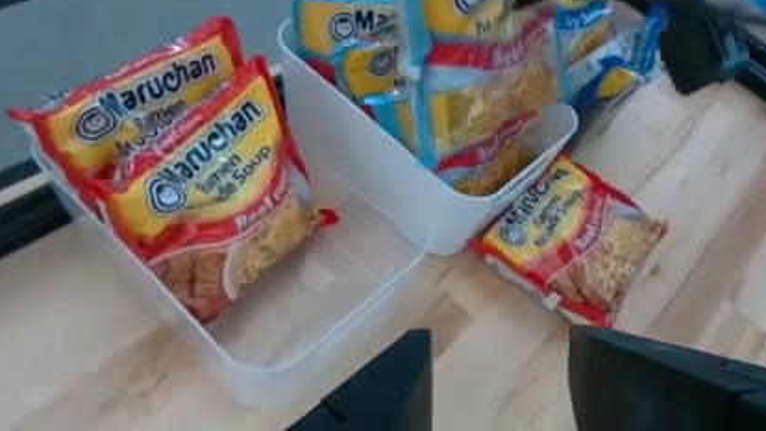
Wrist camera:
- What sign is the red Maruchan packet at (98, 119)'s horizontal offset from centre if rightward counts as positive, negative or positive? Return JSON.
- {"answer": "negative"}
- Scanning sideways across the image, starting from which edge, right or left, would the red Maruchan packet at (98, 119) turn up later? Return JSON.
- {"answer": "right"}
